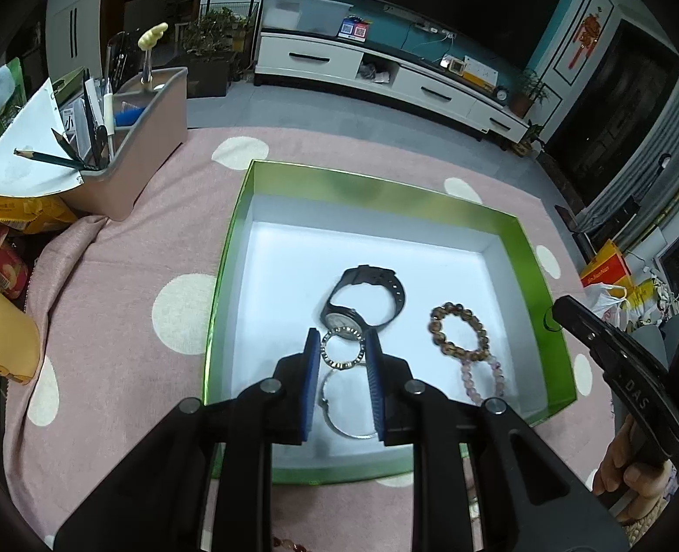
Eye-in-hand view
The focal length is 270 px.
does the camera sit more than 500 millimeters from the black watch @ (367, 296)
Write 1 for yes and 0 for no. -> 0
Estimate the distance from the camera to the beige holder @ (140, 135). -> about 181 millimeters
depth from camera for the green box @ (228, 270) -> about 147 millimeters
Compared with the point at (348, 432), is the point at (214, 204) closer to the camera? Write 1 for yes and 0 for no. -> 0
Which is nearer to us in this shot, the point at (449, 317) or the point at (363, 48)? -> the point at (449, 317)
